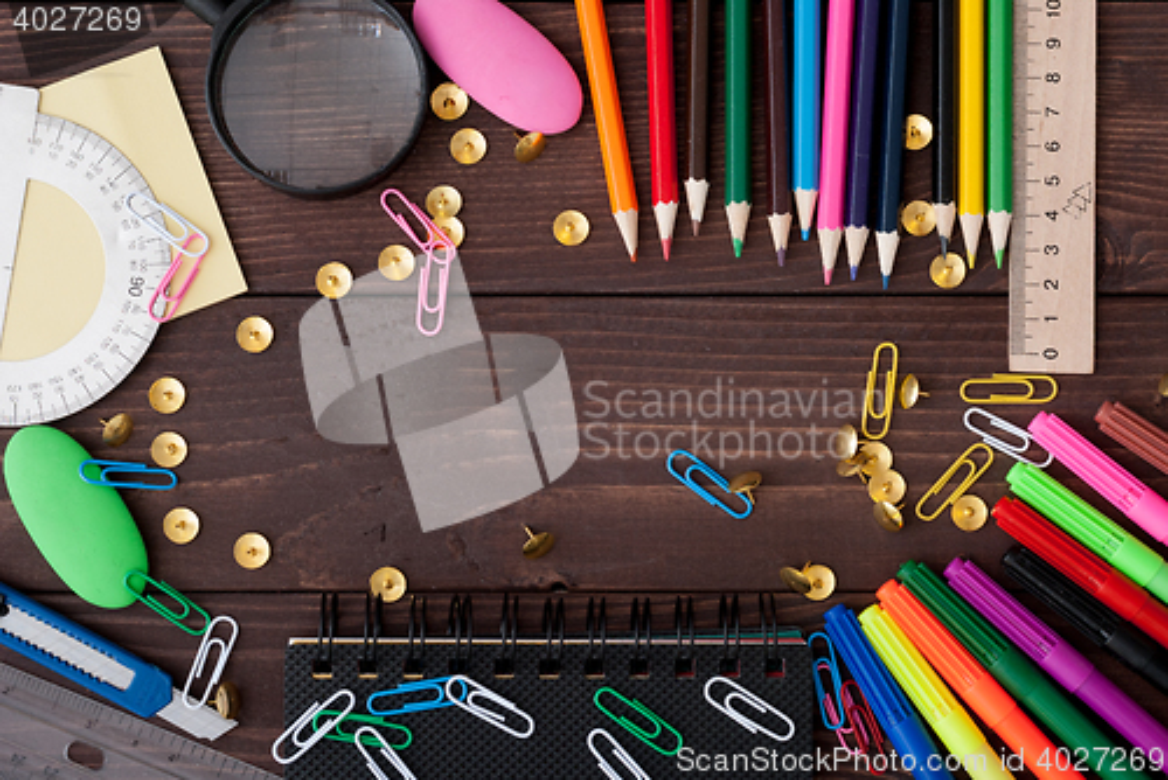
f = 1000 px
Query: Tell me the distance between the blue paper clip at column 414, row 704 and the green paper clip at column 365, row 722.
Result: 1.5 centimetres
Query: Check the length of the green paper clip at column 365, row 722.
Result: 2.9 centimetres
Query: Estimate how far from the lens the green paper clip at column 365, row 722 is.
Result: 29.2 centimetres
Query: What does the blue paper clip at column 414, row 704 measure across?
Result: 0.8 centimetres
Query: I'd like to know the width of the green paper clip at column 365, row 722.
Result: 0.9 centimetres
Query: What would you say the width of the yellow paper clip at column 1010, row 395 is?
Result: 0.8 centimetres
